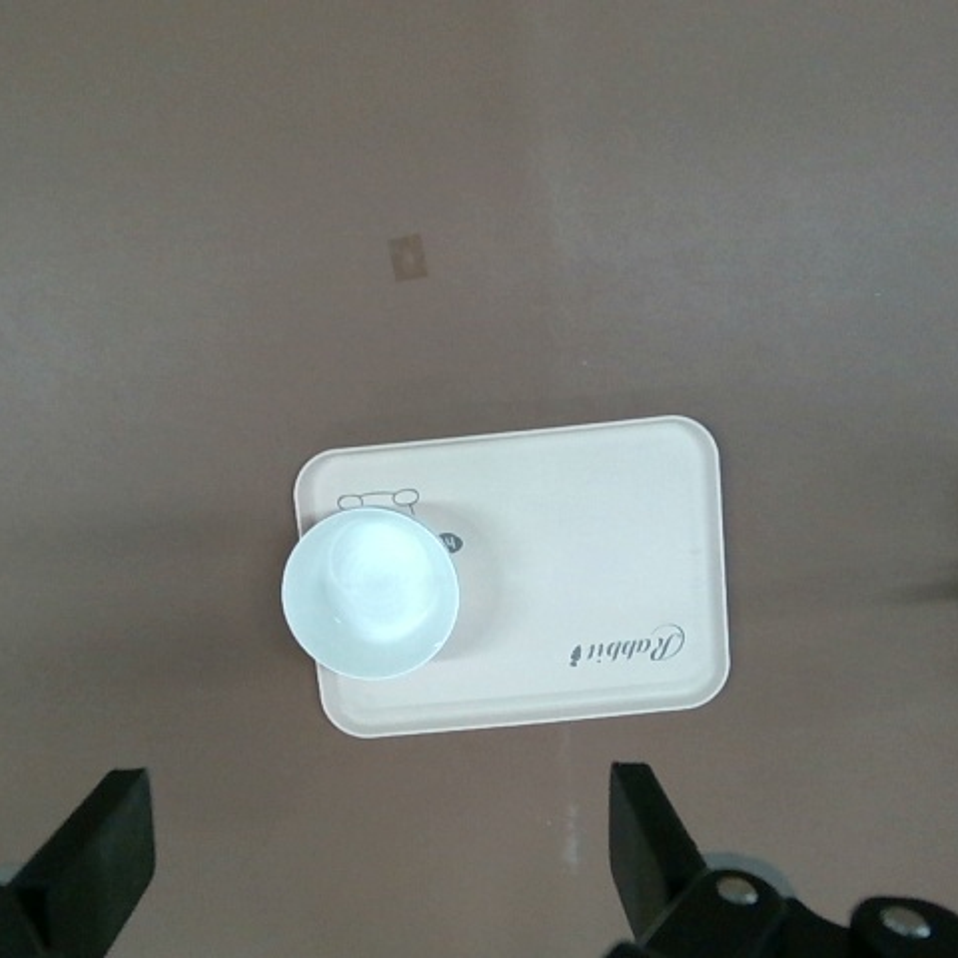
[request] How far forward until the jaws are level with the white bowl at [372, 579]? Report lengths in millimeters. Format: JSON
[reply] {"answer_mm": 395}
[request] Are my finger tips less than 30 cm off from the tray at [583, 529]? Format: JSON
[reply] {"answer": false}
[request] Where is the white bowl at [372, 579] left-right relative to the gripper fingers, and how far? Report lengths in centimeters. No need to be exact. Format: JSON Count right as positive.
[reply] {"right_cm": -3}
